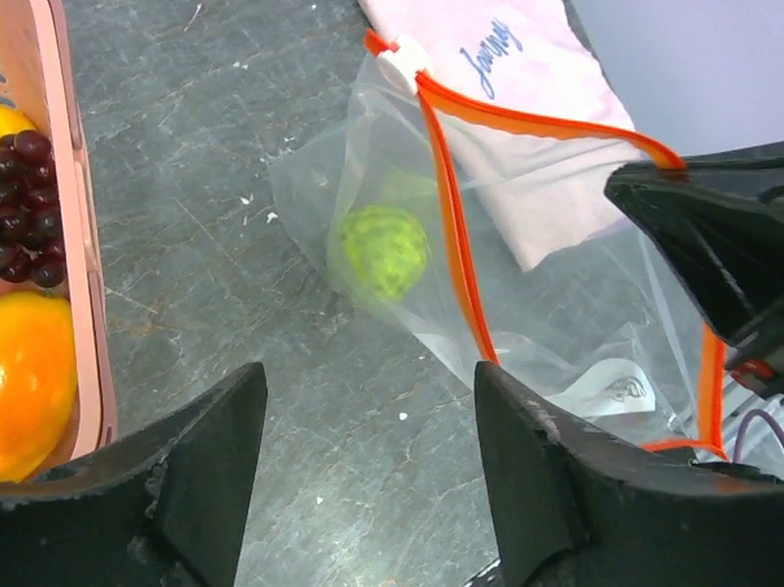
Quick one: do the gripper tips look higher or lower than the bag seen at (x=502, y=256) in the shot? Lower.
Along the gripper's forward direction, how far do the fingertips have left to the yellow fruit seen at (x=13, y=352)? Approximately 3.0 inches.
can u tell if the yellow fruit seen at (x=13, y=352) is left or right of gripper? Left.
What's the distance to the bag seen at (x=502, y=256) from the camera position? Approximately 20.3 inches.
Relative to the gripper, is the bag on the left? No.
